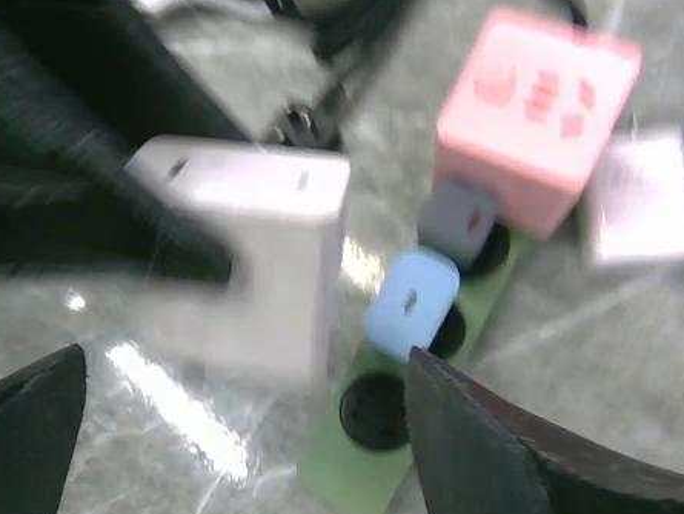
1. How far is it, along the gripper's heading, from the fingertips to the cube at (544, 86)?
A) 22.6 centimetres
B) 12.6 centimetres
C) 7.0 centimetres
B
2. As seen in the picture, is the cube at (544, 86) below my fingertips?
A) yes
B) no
B
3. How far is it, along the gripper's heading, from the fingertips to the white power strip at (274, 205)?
1.9 centimetres.
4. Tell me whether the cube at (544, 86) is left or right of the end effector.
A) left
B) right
B
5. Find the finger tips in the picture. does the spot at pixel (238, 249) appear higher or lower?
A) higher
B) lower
A
